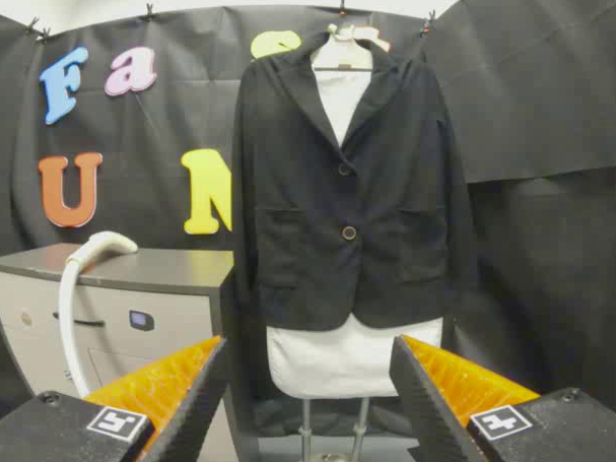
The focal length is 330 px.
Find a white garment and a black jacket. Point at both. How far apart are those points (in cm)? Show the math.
White garment: at (327, 363), depth ≈ 55.3 cm
Black jacket: at (353, 222), depth ≈ 54.9 cm
Gap across the image ≈ 30.3 cm
Depth gap = 55.3 - 54.9 = 0.4 cm
Total distance = √(gap across the image² + depth gap²) = √(30.3² + 0.4²) = 30.3 cm
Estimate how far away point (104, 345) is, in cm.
43.3
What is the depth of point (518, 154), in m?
0.69
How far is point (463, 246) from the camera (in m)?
0.57
